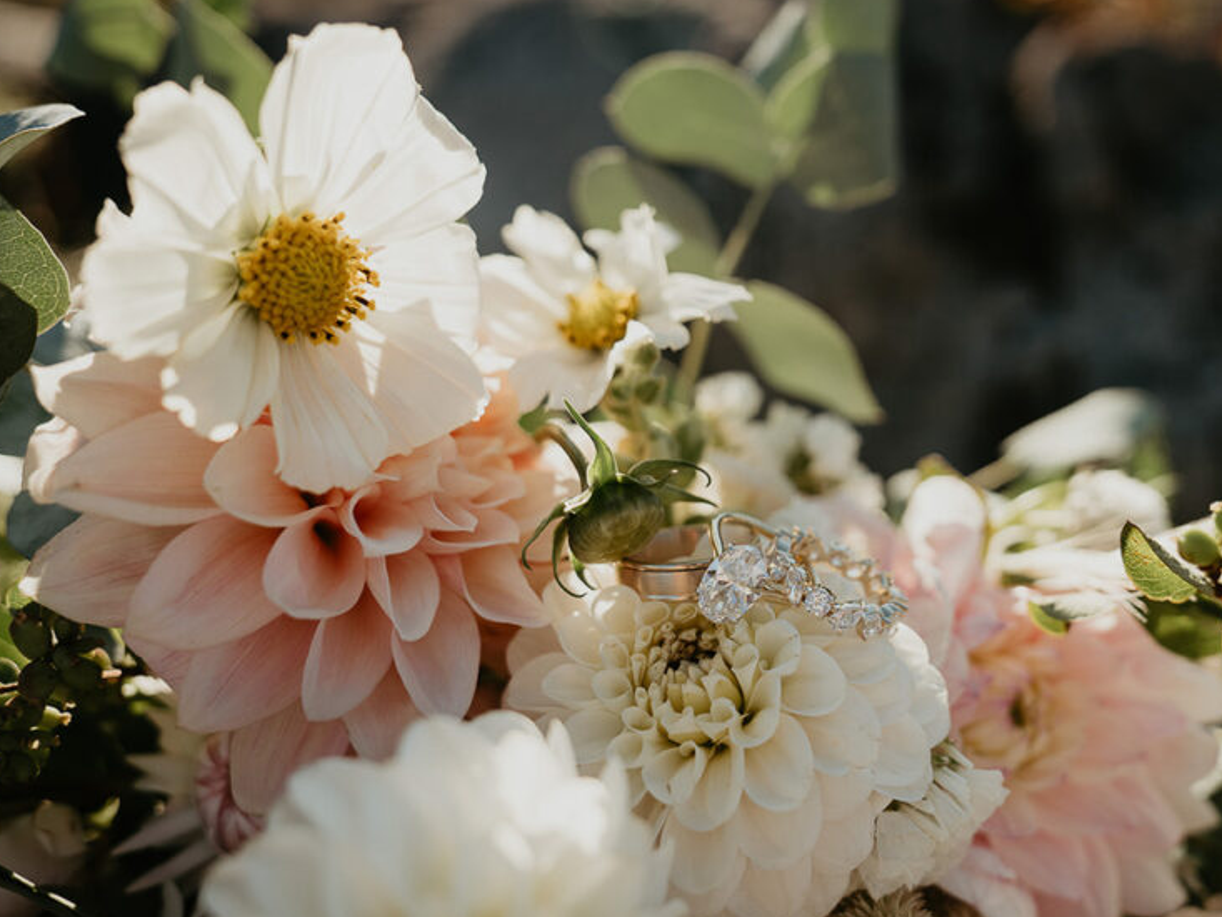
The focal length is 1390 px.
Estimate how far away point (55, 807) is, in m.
0.253
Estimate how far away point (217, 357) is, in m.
0.199
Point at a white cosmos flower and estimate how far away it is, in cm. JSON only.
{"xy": [300, 260], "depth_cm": 20.4}
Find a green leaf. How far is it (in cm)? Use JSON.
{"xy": [5, 222], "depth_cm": 21.8}
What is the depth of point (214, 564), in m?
0.209
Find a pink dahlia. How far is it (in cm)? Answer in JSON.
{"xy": [284, 564], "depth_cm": 20.4}
